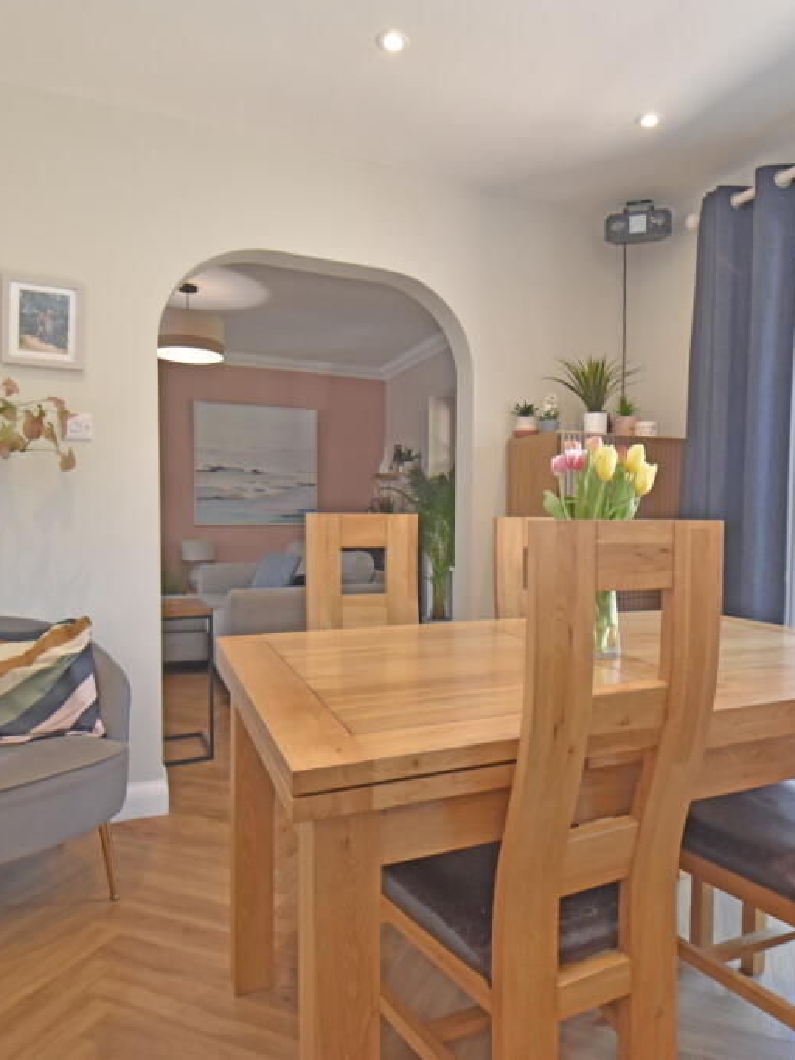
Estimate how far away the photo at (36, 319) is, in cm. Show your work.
Opposite edges: (41, 283), (41, 367)
Real size ~ 26.5 cm
Apparent size = 367 - 283 = 84 px
Focal length ~ 660 px
Depth = focal length * real size / apparent size = 660 * 26.5 / 84 = 208.2 cm
